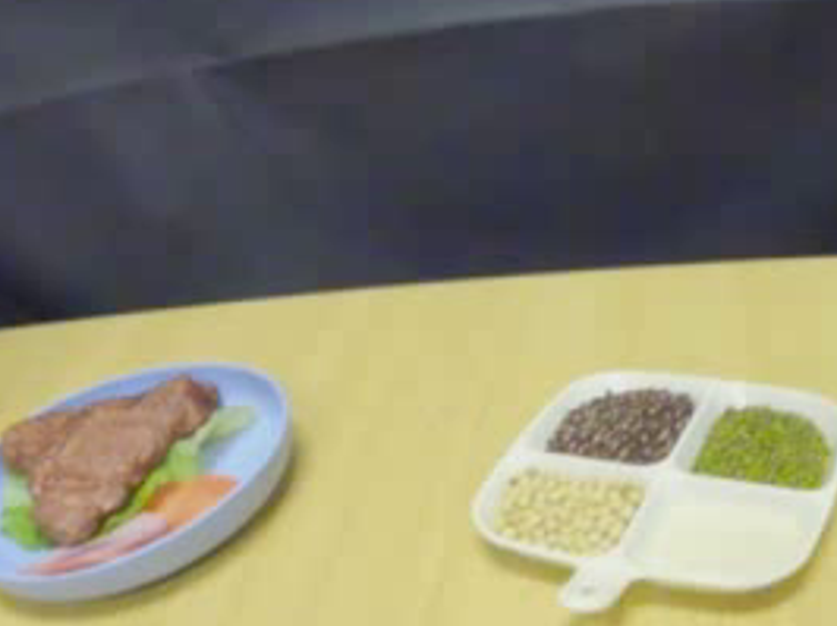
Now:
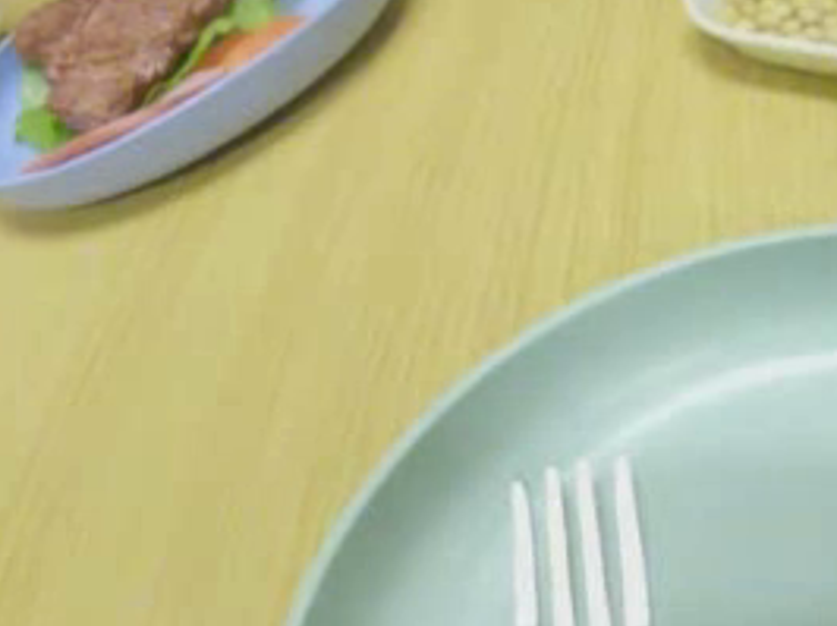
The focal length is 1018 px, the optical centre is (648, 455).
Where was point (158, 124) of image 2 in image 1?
[119, 560]
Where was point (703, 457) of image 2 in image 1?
out of view
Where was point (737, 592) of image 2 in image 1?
out of view
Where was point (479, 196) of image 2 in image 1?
out of view
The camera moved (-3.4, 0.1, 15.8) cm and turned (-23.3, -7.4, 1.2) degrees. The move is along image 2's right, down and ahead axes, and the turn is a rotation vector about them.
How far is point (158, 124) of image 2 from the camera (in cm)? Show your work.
Same point in image 1: (119, 560)
Lens distortion: too large to triangulate
Estimated depth ≈ 26.4 cm
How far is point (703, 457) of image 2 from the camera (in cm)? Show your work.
Same point in image 1: out of view, so can't triangulate
Estimated depth ≈ 19.1 cm
